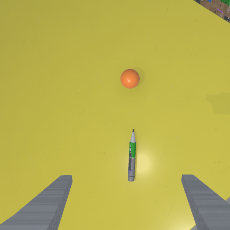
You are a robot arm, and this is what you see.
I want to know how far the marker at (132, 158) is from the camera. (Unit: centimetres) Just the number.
36.0
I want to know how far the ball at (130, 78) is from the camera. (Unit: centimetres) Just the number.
34.7
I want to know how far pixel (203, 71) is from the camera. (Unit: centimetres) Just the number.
33.0
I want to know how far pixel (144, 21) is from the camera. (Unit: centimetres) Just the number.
38.3
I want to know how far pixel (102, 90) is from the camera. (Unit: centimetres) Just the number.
41.2
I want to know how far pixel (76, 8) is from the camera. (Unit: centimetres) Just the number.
45.6
